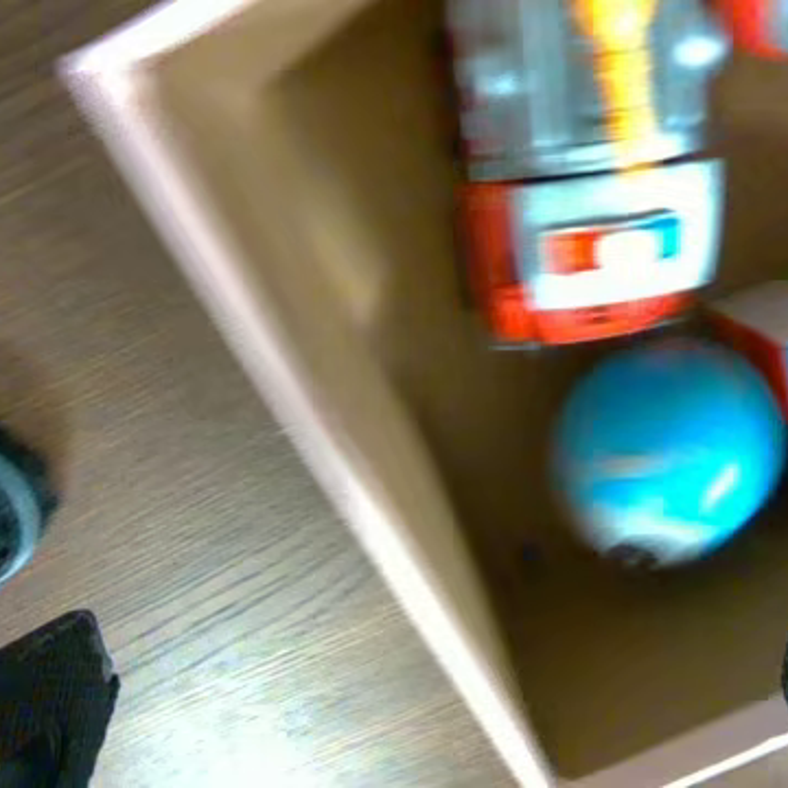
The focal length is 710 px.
With the gripper camera view in mind, would the ball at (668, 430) be narrower than 4.5 cm?
Nope
which way must the ball travel sideways to end up centred in the photo?
Left
